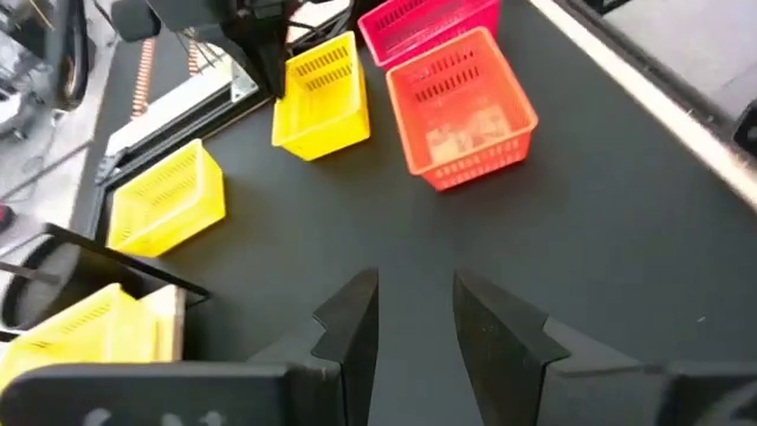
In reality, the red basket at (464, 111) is 11.3 cm wide.
